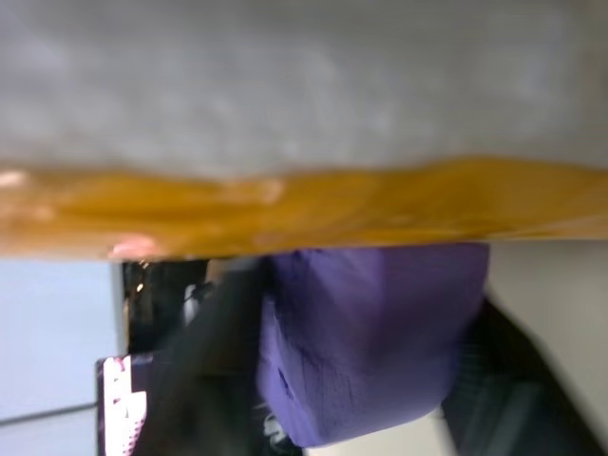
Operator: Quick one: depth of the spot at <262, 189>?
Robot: 6.2 cm.
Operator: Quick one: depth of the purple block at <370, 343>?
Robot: 6.9 cm.
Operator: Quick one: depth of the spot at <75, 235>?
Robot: 7.0 cm.
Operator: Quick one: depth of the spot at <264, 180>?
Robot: 6.1 cm.
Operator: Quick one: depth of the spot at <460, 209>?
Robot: 7.1 cm.
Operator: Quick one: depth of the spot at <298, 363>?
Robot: 8.0 cm.
